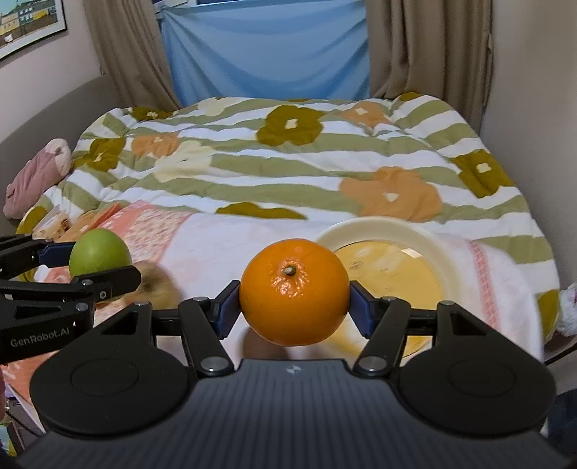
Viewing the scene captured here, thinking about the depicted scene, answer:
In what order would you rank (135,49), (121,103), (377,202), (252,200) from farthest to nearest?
(121,103) → (135,49) → (252,200) → (377,202)

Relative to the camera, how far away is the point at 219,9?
3.523 ft

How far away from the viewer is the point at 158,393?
0.139ft

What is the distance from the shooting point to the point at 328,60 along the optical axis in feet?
4.048

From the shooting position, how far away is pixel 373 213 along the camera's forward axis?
2.118ft

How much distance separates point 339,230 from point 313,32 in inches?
50.44

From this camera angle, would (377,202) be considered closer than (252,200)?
Yes

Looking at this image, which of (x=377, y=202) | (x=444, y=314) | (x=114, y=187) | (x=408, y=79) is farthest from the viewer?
(x=408, y=79)

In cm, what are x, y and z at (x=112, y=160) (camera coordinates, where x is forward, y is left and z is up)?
(90.6, 73.8, 26.0)

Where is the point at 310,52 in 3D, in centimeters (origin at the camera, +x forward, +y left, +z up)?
(121.6, -9.7, 90.9)

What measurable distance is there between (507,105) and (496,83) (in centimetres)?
14.2

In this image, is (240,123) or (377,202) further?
(240,123)

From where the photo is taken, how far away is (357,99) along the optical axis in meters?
1.364

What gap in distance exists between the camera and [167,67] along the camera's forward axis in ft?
4.092

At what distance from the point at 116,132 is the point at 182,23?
2.416 feet

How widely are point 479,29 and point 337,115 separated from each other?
88.5 centimetres

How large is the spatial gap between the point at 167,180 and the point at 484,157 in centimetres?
110.3

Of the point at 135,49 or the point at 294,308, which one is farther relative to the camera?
the point at 135,49

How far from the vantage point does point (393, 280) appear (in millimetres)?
302

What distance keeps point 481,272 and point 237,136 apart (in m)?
0.907

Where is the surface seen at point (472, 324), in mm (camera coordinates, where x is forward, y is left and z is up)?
(69, -59, -33)

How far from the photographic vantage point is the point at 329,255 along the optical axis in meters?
0.129

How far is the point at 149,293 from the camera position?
0.863ft
